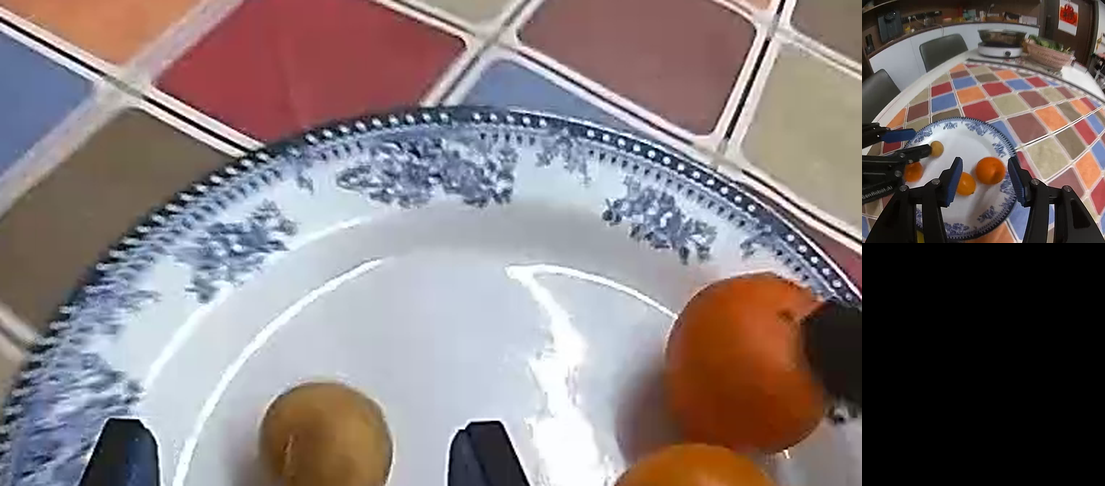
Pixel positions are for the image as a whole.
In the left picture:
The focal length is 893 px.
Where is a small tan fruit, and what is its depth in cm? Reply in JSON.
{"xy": [325, 445], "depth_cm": 16.4}
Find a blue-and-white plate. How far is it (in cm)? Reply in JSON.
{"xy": [458, 178], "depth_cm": 21.7}
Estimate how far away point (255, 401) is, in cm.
18.8
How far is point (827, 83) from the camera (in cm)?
25.9
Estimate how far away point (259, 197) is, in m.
0.210
